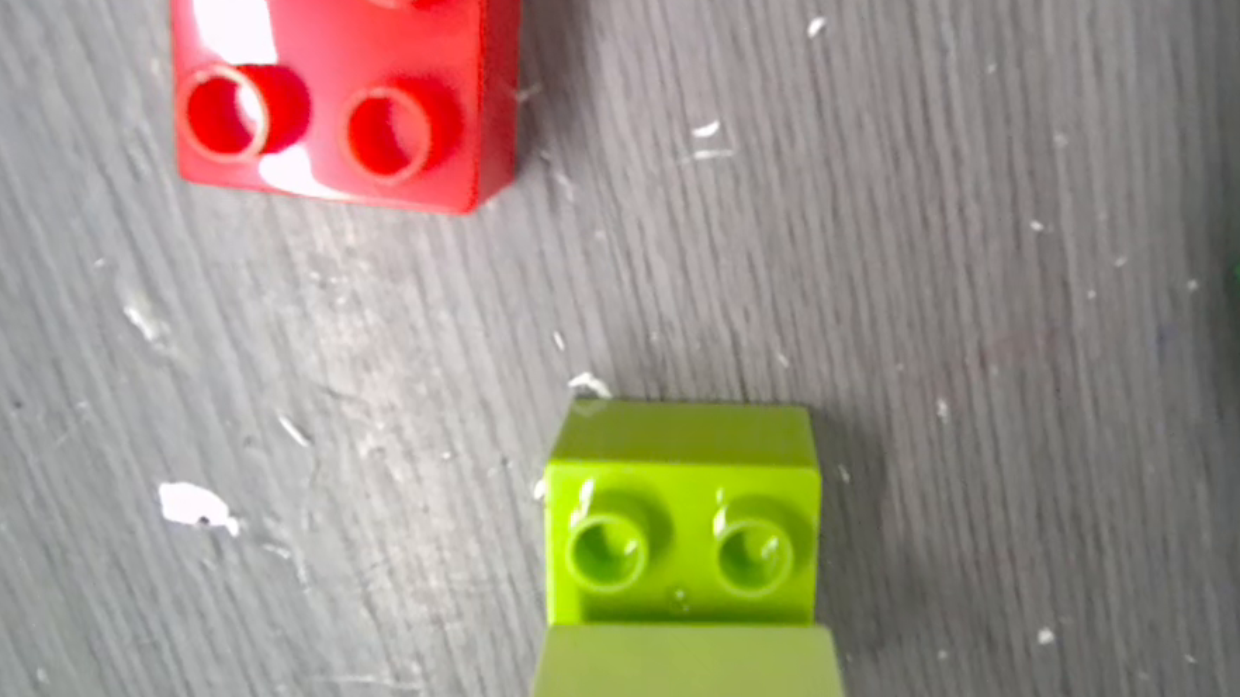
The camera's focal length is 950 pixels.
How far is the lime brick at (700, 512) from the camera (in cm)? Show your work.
Physical span ≈ 3.1 cm
Edges: (547, 512), (820, 512)
Span in the image = 820 - 547 = 273 px
Distance from the camera = focal length * physical span / span in the image = 950 * 3.1 / 273 = 10.8 cm
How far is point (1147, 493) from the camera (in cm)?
12.4
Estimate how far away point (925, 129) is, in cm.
11.3
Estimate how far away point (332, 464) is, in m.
0.13
